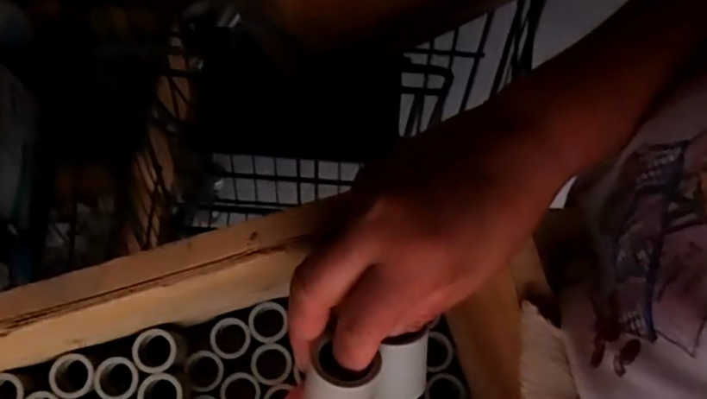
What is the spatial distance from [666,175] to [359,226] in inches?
4.86

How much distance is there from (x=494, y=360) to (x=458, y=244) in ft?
0.617

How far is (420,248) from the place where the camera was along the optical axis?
254 millimetres

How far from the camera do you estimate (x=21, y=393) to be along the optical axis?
1.544 ft

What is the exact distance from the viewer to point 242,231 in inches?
12.34

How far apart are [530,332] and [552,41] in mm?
404

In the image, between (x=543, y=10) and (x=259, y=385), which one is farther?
(x=543, y=10)

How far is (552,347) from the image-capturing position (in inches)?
11.62

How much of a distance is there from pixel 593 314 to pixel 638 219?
0.047m

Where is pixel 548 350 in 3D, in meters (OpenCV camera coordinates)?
(0.089, 0.068, 0.295)

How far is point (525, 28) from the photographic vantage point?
2.125ft

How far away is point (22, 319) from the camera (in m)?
0.301

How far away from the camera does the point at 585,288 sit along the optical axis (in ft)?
0.998

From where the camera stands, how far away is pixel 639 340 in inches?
9.43

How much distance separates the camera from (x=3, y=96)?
0.836 metres

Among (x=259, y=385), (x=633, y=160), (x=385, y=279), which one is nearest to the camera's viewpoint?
(x=385, y=279)

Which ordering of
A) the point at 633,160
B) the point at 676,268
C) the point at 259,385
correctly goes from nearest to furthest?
the point at 676,268 < the point at 633,160 < the point at 259,385

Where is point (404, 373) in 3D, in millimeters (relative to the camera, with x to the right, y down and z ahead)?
(25, 83, 310)

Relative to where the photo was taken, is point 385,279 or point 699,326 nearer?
point 699,326

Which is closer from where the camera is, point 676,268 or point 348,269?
point 676,268

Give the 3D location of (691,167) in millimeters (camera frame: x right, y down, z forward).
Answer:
(128, -12, 246)

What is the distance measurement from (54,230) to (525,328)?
114.9 centimetres

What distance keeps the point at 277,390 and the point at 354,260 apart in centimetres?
28.2
